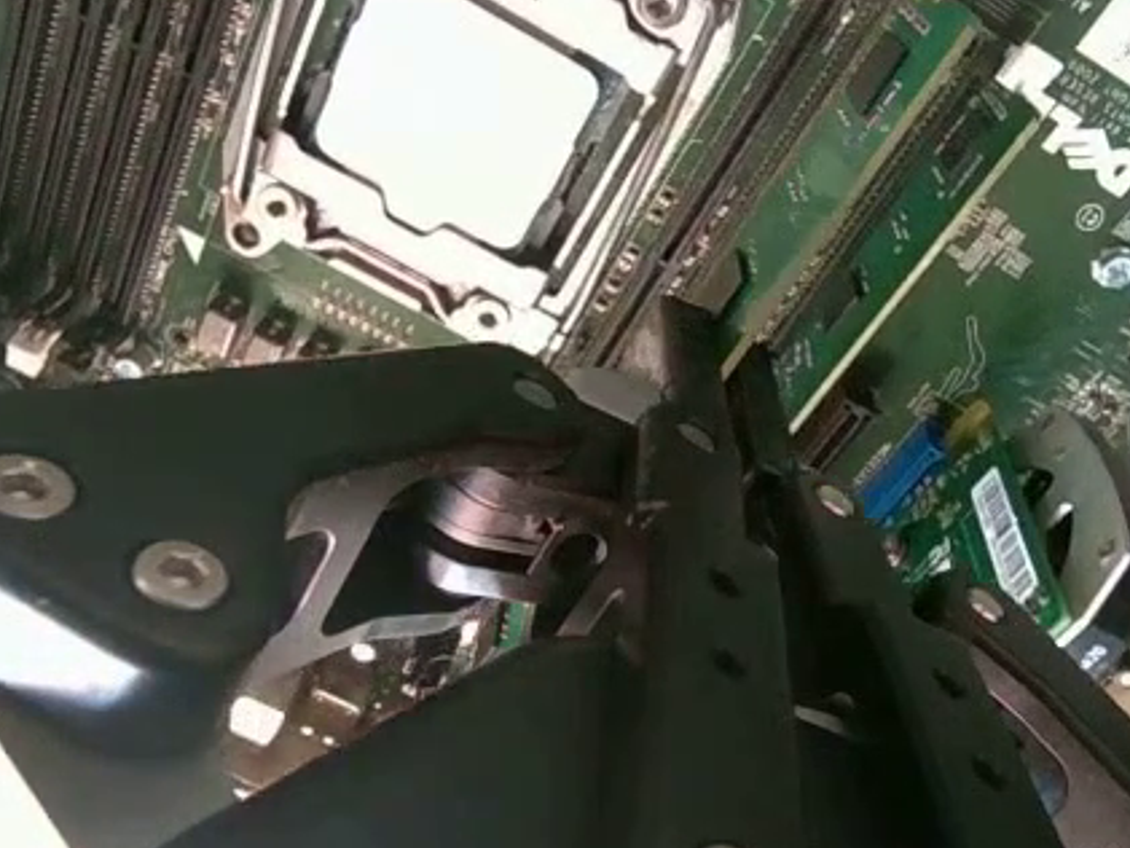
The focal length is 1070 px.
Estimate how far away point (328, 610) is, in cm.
10.2
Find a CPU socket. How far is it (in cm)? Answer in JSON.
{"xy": [481, 71], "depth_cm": 18.6}
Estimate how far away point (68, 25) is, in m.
0.195
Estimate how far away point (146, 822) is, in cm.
6.9
